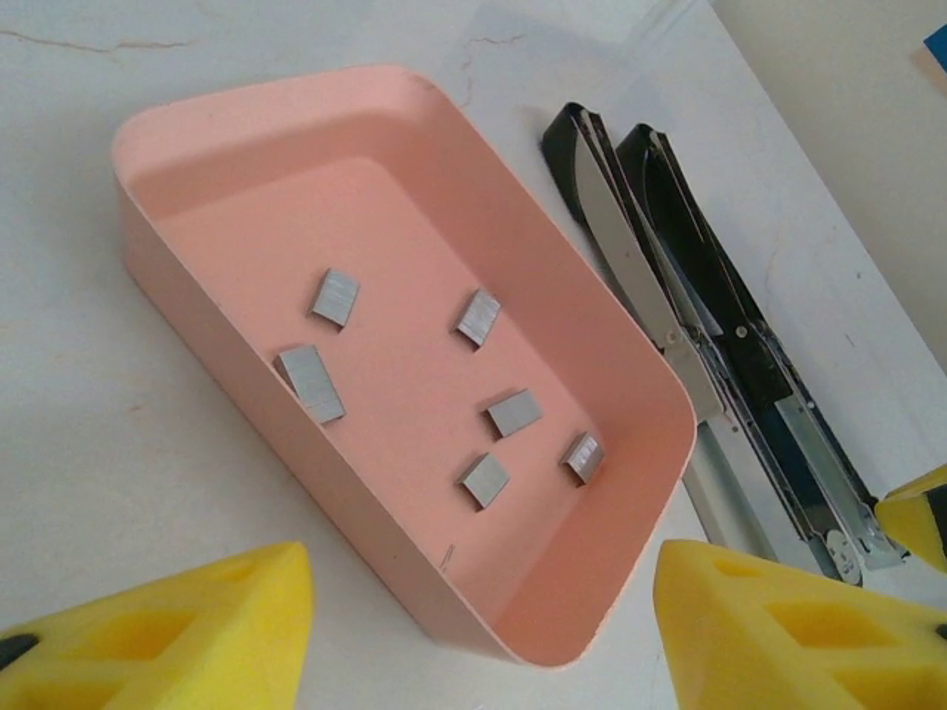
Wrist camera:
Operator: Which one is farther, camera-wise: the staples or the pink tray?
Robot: The staples
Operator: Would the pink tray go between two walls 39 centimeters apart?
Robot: Yes
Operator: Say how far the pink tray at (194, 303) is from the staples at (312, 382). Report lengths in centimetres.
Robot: About 4.7 centimeters
